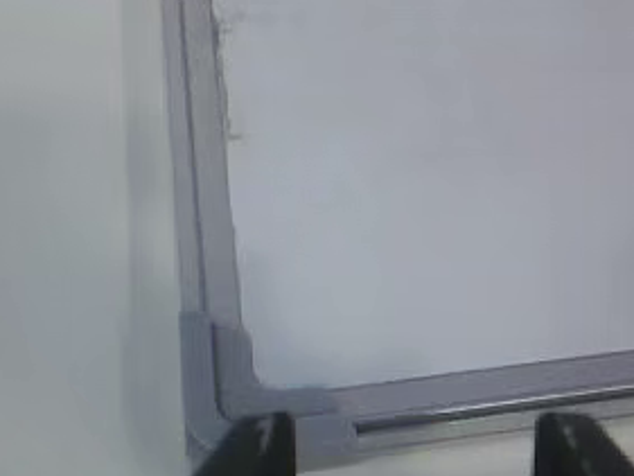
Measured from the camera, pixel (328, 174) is 0.378 m away.
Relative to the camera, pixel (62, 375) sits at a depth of 0.343 m.
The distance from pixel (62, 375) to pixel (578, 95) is 0.200 m.
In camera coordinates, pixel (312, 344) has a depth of 0.345 m.
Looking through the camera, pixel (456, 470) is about 0.325 m away.
